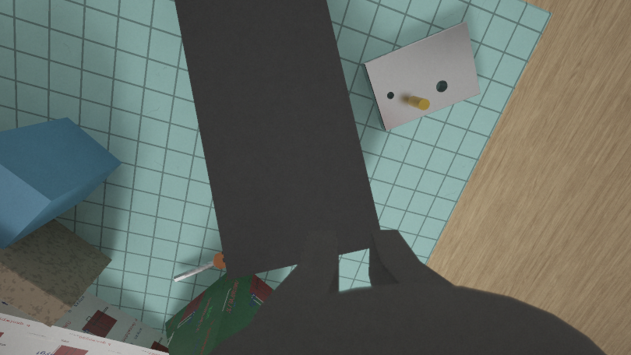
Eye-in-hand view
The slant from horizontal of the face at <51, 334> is 14°.
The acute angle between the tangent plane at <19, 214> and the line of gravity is 90°.
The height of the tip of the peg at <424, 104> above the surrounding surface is 0.02 metres.
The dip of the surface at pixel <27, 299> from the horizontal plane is 25°.
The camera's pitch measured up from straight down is 21°.
